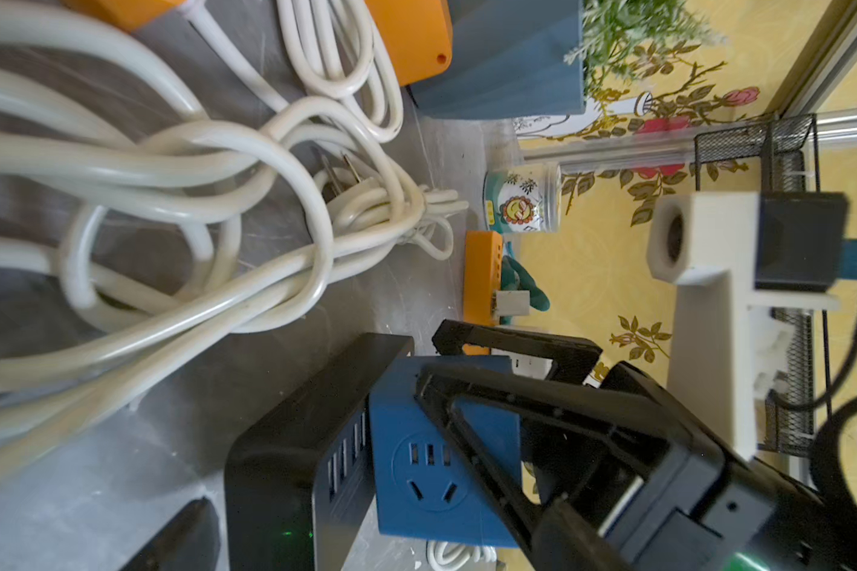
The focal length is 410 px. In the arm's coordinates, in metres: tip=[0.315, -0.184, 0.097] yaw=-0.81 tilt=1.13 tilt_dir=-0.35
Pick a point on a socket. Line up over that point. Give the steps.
Socket: pixel (283, 495)
Where the gripper would land: (137, 446)
Gap right in the picture ≈ 0.013 m
Gap up in the picture ≈ -0.008 m
Picture right, in the arm's axes = (cos(yaw), sin(yaw)) = (cos(-0.81), sin(-0.81)) = (0.689, -0.724)
Picture up, in the arm's axes = (-sin(yaw), cos(yaw)) = (0.724, 0.689)
Move = gap right * picture right + gap up * picture up = 0.013 * (0.689, -0.724) + (-0.008) * (0.724, 0.689) = (0.003, -0.015) m
Goal = tip + move = (0.315, -0.184) + (0.003, -0.015) = (0.318, -0.199) m
Distance to move = sqrt(0.003^2 + (-0.015)^2) = 0.015 m
Lined up already (within 0.02 m)? 0.015 < 0.02, so yes
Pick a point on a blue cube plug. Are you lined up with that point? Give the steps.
Blue cube plug: pixel (440, 464)
Where the gripper would land: (137, 446)
Gap right in the picture ≈ 0.060 m
Gap up in the picture ≈ -0.011 m
Picture right, in the arm's axes = (cos(yaw), sin(yaw)) = (cos(-0.81), sin(-0.81)) = (0.689, -0.724)
Picture up, in the arm's axes = (-sin(yaw), cos(yaw)) = (0.724, 0.689)
Move = gap right * picture right + gap up * picture up = 0.060 * (0.689, -0.724) + (-0.011) * (0.724, 0.689) = (0.033, -0.051) m
Goal = tip + move = (0.315, -0.184) + (0.033, -0.051) = (0.348, -0.235) m
Distance to move = sqrt(0.033^2 + (-0.051)^2) = 0.061 m
Lined up (within 0.02 m)? 0.061 >= 0.02, so no
